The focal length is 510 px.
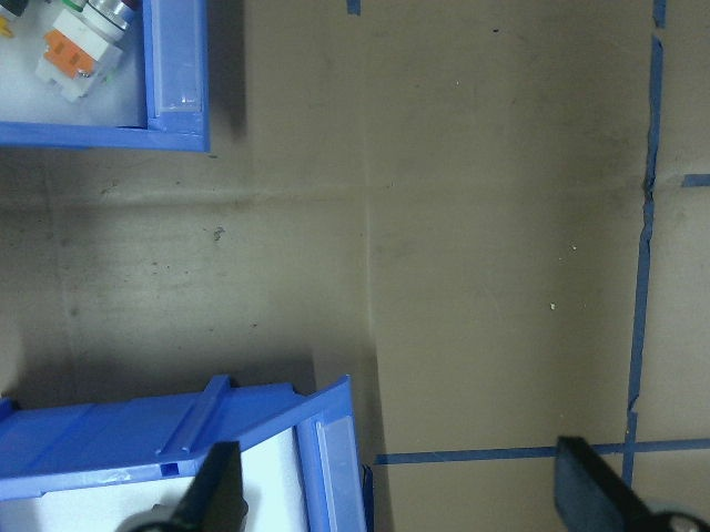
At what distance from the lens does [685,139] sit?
1.356 feet

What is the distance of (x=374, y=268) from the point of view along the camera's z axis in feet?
1.40

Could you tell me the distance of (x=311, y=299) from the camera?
1.410ft

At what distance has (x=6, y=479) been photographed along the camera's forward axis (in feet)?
0.99

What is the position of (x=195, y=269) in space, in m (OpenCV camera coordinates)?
(-0.135, 0.004, 0.423)

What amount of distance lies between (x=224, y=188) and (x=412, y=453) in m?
0.28

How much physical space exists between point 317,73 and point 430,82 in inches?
3.47

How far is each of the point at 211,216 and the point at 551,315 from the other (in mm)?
297

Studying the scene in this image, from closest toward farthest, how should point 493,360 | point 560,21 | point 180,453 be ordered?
point 180,453, point 560,21, point 493,360

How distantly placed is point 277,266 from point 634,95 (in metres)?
0.32

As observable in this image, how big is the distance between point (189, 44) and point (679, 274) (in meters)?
0.42

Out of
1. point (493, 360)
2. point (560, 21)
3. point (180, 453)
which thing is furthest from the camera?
point (493, 360)

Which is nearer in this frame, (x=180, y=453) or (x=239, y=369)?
(x=180, y=453)

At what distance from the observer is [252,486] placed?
42.7cm

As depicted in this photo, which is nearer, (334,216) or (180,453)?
(180,453)

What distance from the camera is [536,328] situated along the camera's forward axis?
17.32 inches

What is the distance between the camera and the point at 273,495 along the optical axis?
0.43 metres

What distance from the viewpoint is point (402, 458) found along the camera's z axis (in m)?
0.46

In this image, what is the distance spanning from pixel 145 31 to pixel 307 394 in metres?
0.30

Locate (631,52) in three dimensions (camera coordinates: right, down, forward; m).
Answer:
(0.213, -0.167, 0.400)

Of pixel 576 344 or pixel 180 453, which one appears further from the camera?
pixel 576 344

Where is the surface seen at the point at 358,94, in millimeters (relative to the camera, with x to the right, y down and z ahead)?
(-1, -133, 400)

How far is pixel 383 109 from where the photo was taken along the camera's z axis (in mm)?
403
